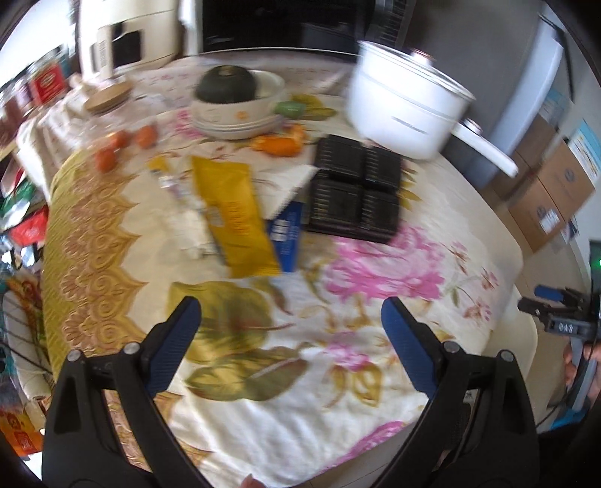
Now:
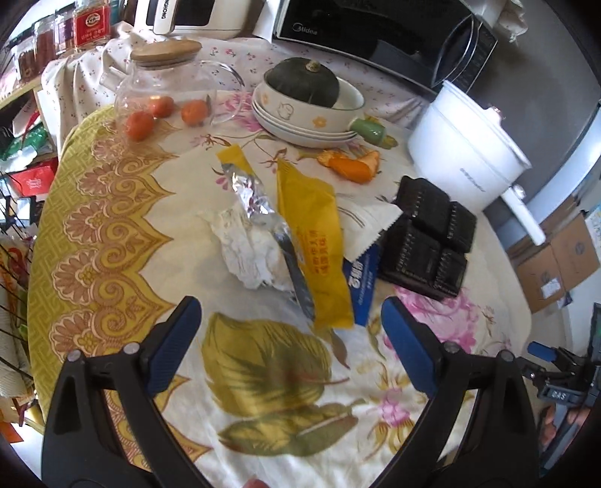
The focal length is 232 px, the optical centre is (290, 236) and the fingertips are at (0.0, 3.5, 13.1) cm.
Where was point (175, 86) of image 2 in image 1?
[127, 119]
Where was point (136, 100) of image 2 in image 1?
[98, 140]
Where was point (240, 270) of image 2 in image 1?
[185, 245]
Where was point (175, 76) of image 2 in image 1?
[125, 112]
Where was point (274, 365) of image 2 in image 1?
[222, 317]
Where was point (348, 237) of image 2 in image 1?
[266, 201]
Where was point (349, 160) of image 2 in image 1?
[275, 139]
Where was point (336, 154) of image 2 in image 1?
[268, 137]
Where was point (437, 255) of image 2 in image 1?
[359, 198]
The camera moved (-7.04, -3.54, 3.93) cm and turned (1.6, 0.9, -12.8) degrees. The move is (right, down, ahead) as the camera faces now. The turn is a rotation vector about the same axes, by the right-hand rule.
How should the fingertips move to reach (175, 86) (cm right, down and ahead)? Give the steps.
Match in image 1: (127, 119)
Lens distortion: too large to triangulate
Depth ≈ 18.9 cm
Right of the camera ≈ -12.5 cm
Down from the camera ≈ -16.4 cm
From the fingertips = (right, down, depth) - fingertips = (-12.5, -16.4, 18.9) - (0.0, 3.5, 13.1) = (-12.5, -19.9, 5.8) cm
Between the fingers? no
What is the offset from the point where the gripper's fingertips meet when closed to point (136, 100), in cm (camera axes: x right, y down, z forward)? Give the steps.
Match in image 1: (98, 140)
Lens distortion: too large to triangulate
Depth ≈ 18.7 cm
Right of the camera ≈ -17.6 cm
Down from the camera ≈ -15.7 cm
From the fingertips = (right, down, depth) - fingertips = (-17.6, -15.7, 18.7) - (0.0, 3.5, 13.1) = (-17.6, -19.2, 5.6) cm
Between the fingers? no
